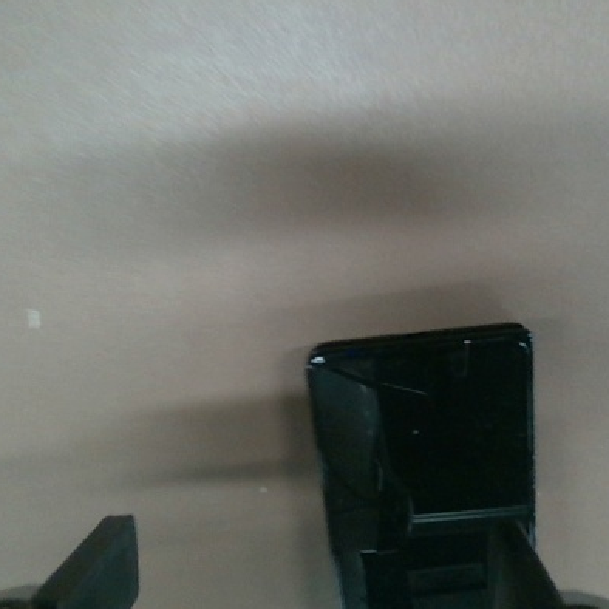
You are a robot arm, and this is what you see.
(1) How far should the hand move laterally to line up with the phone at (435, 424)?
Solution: 3.6 centimeters right
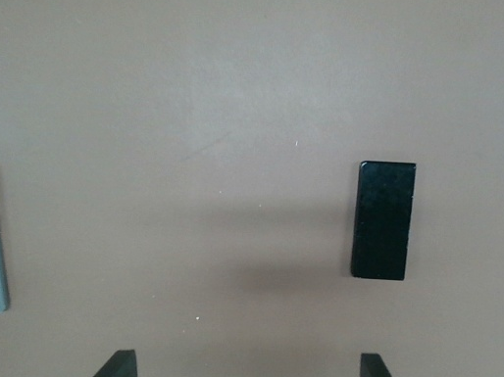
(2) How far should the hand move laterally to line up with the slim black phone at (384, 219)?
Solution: 15.6 centimeters right
